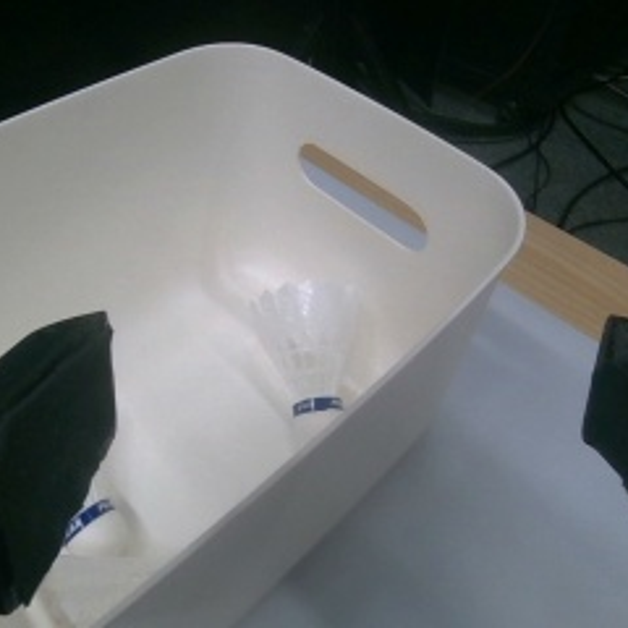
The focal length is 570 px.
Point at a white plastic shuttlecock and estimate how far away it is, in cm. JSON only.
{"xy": [307, 312], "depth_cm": 34.6}
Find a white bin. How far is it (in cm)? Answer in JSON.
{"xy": [132, 205], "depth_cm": 30.2}
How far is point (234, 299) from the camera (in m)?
0.36
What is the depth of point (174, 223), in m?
0.33
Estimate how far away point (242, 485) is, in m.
0.29
